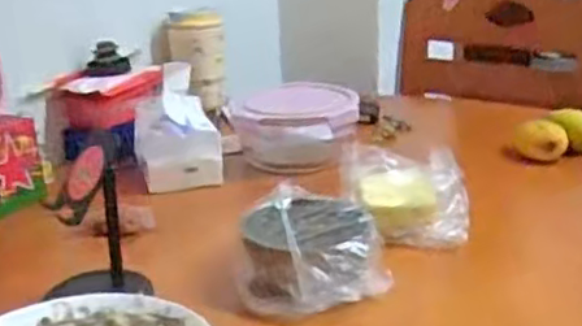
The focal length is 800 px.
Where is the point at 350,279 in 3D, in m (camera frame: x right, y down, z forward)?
(0.050, 0.099, 0.669)

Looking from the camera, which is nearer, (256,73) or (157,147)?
(157,147)

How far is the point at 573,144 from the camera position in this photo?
1016 mm

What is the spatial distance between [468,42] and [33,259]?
3.746 feet

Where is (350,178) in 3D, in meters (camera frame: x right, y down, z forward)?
(0.062, 0.016, 0.833)

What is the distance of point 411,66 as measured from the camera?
172.7cm

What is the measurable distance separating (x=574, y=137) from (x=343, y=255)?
48.5 cm

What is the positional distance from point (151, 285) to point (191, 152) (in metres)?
0.257

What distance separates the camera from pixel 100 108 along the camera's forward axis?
1048mm

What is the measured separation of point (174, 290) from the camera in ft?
2.371

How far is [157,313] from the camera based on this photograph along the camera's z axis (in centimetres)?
63.1

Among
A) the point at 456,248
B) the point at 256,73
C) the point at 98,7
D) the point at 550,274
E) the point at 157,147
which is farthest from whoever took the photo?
the point at 256,73

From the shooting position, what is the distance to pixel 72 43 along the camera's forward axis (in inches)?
51.18

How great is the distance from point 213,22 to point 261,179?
379mm

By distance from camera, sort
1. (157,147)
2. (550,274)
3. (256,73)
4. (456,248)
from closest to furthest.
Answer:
1. (550,274)
2. (456,248)
3. (157,147)
4. (256,73)

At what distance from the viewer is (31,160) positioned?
3.076ft

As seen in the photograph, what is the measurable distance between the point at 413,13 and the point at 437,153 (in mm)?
949

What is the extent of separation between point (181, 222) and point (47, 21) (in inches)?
22.63

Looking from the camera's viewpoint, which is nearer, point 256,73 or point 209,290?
point 209,290

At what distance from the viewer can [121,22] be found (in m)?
1.340

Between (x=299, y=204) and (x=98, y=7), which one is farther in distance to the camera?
(x=98, y=7)

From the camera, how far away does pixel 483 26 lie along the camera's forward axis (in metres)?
1.635

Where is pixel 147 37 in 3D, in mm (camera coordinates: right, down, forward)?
(-247, -216, 1367)
